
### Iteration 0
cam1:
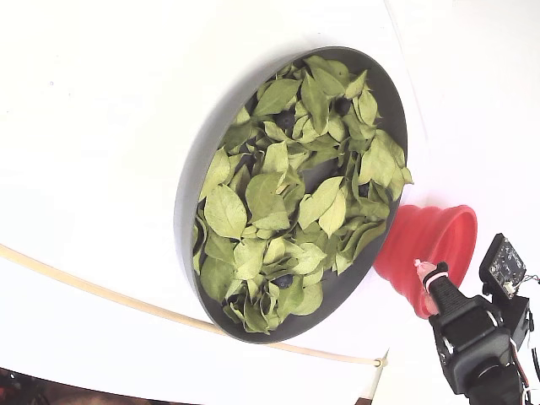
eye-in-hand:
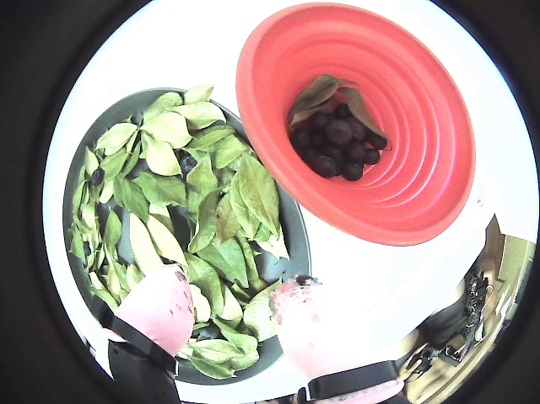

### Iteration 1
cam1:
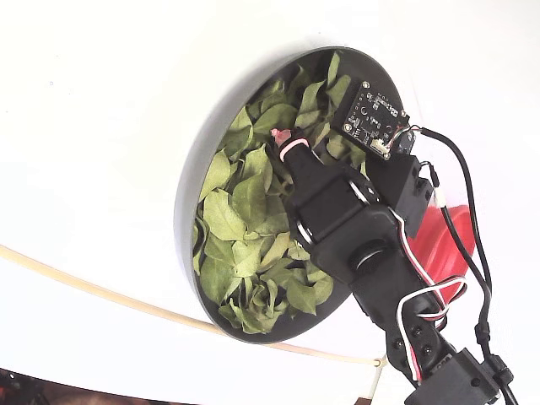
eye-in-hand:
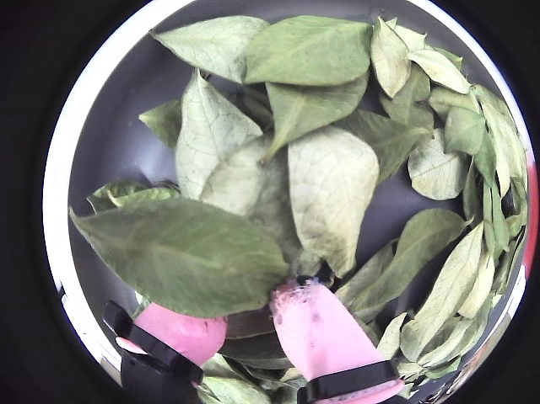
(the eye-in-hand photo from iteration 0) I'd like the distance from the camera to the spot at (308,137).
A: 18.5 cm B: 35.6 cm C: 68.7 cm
A
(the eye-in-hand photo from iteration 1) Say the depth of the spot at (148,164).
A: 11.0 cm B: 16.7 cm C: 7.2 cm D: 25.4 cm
A
